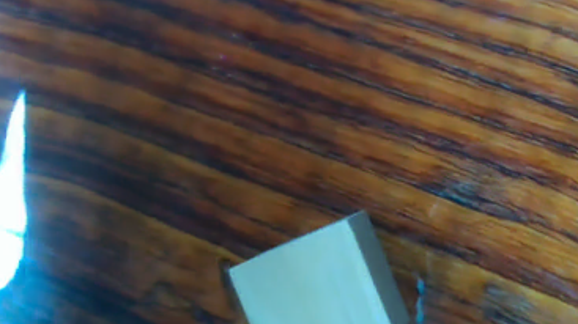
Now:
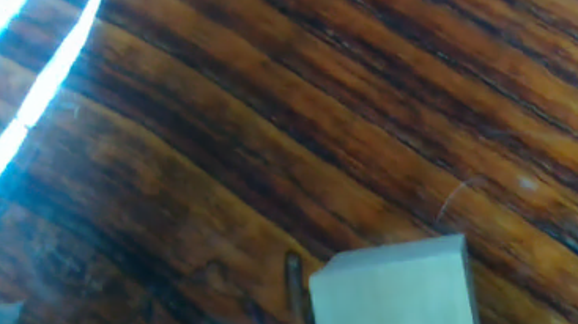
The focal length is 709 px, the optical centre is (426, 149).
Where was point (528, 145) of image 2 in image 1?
[399, 124]
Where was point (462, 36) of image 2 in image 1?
[324, 46]
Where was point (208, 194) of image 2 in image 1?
[142, 228]
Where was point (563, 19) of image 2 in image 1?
[403, 13]
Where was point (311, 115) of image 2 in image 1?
[213, 141]
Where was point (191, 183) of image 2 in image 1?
[125, 222]
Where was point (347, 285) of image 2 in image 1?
[260, 270]
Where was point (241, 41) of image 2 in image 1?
[140, 93]
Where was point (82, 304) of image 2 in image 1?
out of view
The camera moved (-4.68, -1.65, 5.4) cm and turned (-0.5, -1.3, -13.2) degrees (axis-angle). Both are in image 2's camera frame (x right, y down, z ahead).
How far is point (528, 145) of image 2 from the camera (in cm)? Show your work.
Match in image 1: (399, 124)
Lens distortion: small
With the camera's turn undone = (399, 124) rotated by (0.5, 1.3, 13.2) degrees = (422, 114)
Disparity in x = 422 - 528 = -106 px
Pixels from centre = 422 - 426 = -4 px
Depth = (focal length · move right - pixels from centre · move ahead) / disparity = (709 · (-4.68) - (-4) · 5.4) / (-106) = (-3318.12 - (-21.6)) / (-106) = -3296.52 / (-106) = 31.1 cm
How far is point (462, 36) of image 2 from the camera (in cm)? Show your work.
Match in image 1: (324, 46)
Lens distortion: small
With the camera's turn undone = (324, 46) rotated by (0.5, 1.3, 13.2) degrees = (367, 21)
Disparity in x = 367 - 462 = -95 px
Pixels from centre = 367 - 426 = -59 px
Depth = (focal length · move right - pixels from centre · move ahead) / disparity = (709 · (-4.68) - (-59) · 5.4) / (-95) = (-3318.12 - (-318.6)) / (-95) = -2999.52 / (-95) = 31.6 cm
